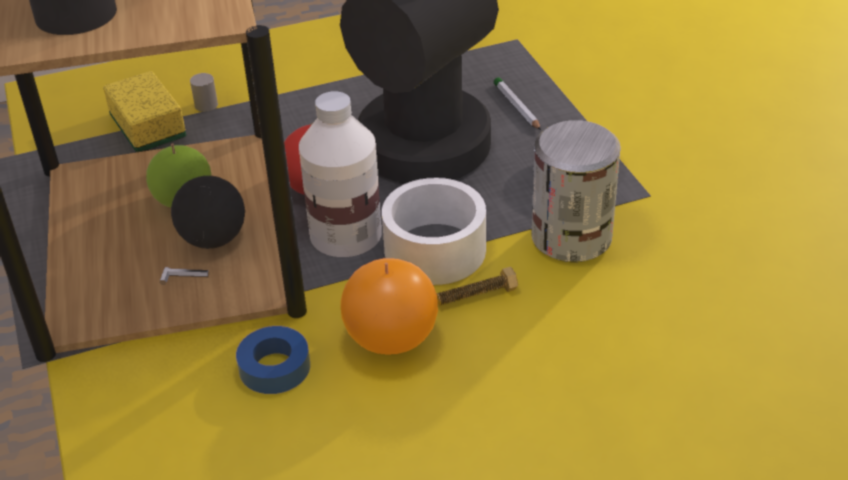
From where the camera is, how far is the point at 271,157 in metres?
0.92

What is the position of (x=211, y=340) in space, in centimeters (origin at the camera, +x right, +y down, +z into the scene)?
(-18.2, 8.6, 101.8)

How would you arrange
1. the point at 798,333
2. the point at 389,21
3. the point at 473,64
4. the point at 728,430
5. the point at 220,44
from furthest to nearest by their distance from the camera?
the point at 473,64
the point at 389,21
the point at 798,333
the point at 728,430
the point at 220,44

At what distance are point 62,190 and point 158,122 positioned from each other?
0.393 ft

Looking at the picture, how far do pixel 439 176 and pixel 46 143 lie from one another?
0.39 metres

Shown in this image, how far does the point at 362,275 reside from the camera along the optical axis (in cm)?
96.9

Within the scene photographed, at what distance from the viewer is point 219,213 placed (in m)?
1.05

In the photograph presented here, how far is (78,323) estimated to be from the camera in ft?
3.37

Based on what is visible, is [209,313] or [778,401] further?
[209,313]

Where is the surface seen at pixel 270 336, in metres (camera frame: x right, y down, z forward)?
(-0.128, 0.080, 0.992)

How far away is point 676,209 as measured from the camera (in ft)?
3.71

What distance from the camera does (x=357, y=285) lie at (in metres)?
0.96

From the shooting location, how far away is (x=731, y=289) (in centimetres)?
104.4

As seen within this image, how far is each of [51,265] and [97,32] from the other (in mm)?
300

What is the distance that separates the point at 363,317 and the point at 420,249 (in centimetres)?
10.7

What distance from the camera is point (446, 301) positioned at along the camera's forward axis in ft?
3.39

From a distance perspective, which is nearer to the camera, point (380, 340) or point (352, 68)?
point (380, 340)
